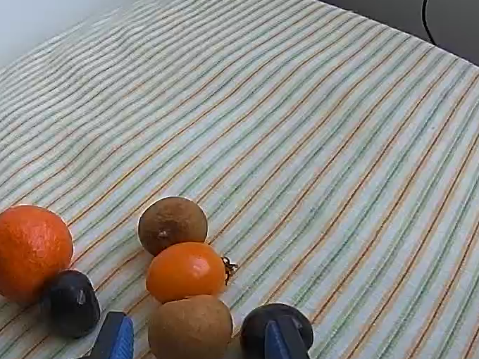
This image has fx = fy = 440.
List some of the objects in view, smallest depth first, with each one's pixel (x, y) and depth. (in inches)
- round black fruit: [70, 300], 5.8 in
- orange fruit: [182, 270], 5.8 in
- round brown fruit: [168, 222], 6.4 in

